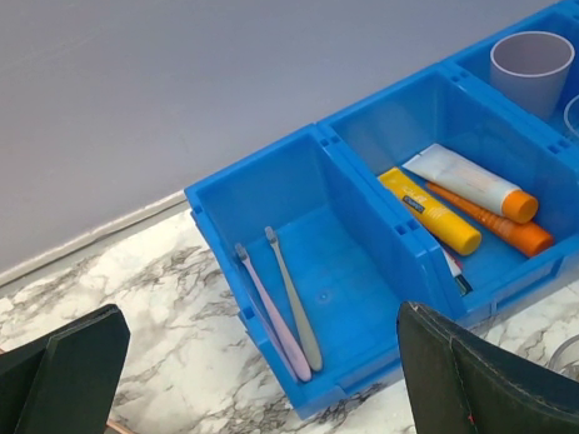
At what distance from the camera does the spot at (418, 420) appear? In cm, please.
Roughly 12.8 centimetres from the viewpoint.

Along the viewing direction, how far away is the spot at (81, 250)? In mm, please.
The camera is 650 millimetres from the spot at (81, 250).

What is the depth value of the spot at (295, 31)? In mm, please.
The depth is 592 millimetres.

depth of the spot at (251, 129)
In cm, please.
Maybe 65.6 centimetres.

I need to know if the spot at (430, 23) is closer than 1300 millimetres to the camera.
yes

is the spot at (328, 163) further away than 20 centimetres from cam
yes

